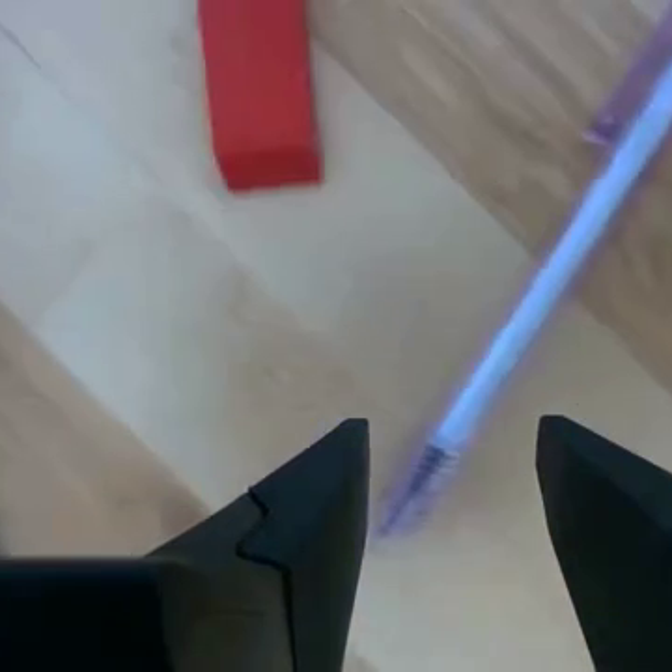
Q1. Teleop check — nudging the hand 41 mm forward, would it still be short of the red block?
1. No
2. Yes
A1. 1. No

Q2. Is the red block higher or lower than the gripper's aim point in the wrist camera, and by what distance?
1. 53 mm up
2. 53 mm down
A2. 1. 53 mm up

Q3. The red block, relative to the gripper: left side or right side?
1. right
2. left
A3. 2. left

